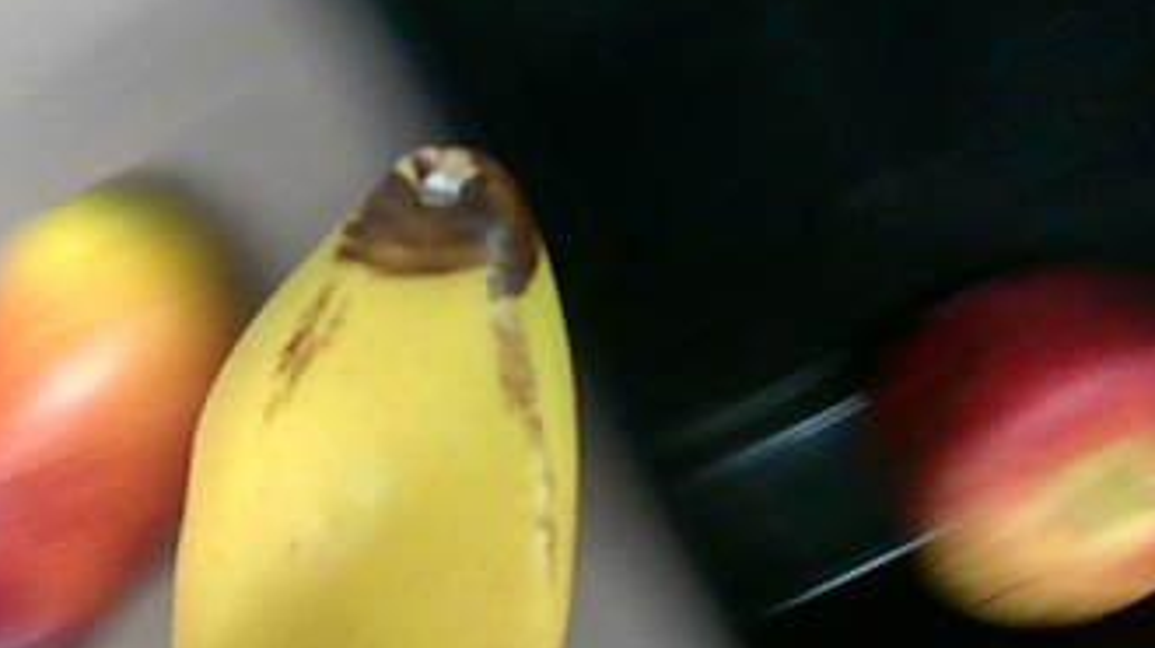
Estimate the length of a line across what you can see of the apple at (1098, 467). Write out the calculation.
Physical span ≈ 7.4 cm
Endpoints: (1021, 274), (1149, 596)
Span in pixels = √((1149 - 1021)² + (596 - 274)²) = 347 px
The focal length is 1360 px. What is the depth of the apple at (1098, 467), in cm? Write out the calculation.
Depth = focal length × physical span / span in pixels = 1360 × 7.4 / 347 = 29.0 cm
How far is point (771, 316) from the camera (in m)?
0.32
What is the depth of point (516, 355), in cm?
12.1
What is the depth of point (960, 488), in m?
0.28
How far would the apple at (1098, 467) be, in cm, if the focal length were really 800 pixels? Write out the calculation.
Depth = focal length × physical span / span in pixels = 800 × 7.4 / 347 = 17.1 cm
